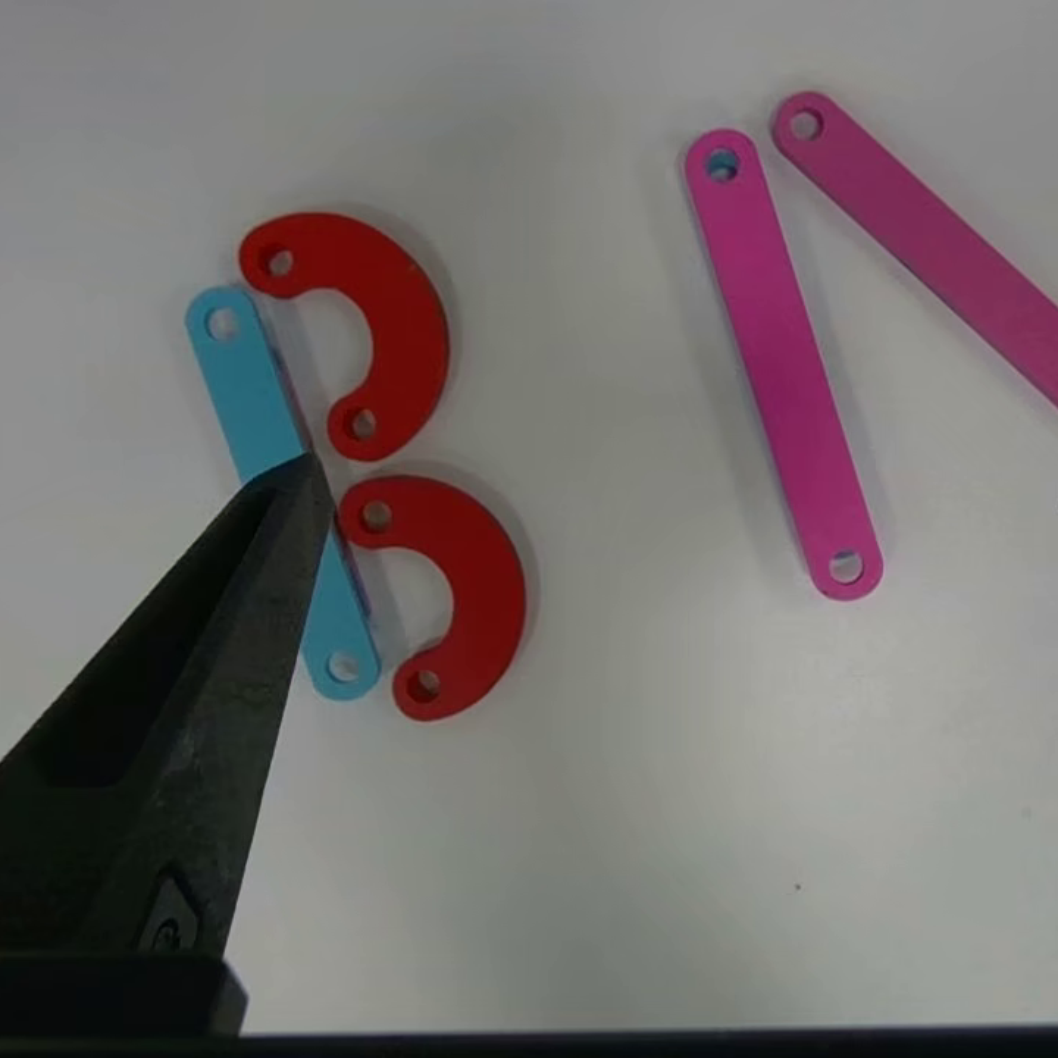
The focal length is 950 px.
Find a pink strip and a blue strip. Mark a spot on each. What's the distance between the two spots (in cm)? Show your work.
Pink strip: at (781, 357), depth ≈ 25.8 cm
Blue strip: at (238, 362), depth ≈ 26.2 cm
Gap in the image plane ≈ 15.0 cm
Depth gap = 26.2 - 25.8 = 0.4 cm
Total distance = √(gap in the image plane² + depth gap²) = √(15.0² + 0.4²) = 15.0 cm
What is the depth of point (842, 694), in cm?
27.6
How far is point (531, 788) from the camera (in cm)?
28.3
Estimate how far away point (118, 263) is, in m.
0.276
